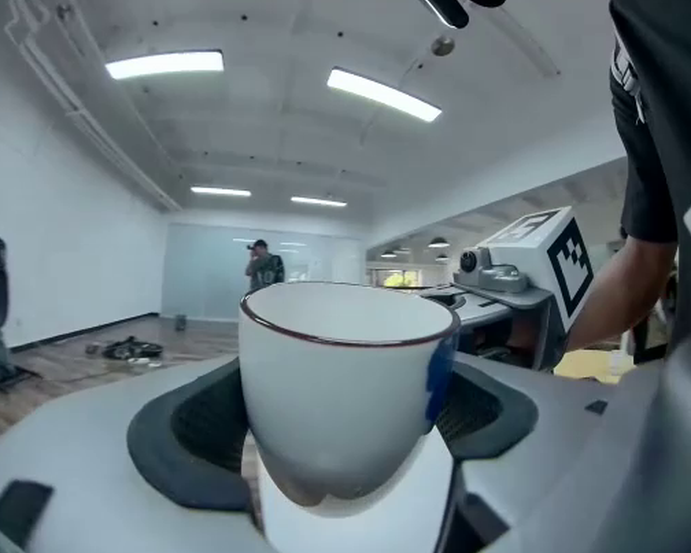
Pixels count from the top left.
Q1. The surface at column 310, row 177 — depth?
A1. I'd estimate 14.9 feet.

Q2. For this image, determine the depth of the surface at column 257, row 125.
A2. I'd say 9.6 feet.

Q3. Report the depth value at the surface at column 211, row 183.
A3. Roughly 14.1 feet from the viewpoint.

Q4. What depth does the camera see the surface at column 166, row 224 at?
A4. Roughly 13.6 feet.

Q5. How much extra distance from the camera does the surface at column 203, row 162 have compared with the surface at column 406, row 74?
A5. I'd say 7.0 feet.

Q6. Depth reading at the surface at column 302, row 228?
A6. Approximately 17.8 feet.

